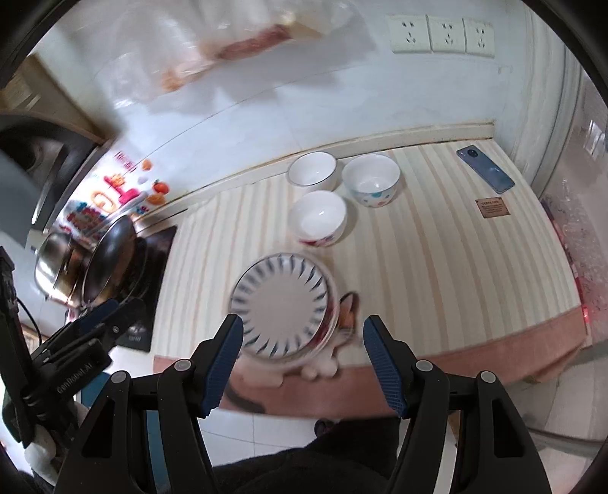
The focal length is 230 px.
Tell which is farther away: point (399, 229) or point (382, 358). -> Point (399, 229).
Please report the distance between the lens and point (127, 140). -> 17.2 inches.
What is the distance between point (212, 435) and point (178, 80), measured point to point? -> 62.4 inches.
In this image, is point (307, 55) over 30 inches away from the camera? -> No.
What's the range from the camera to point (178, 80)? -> 11.2 inches.
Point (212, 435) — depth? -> 40.3 inches.
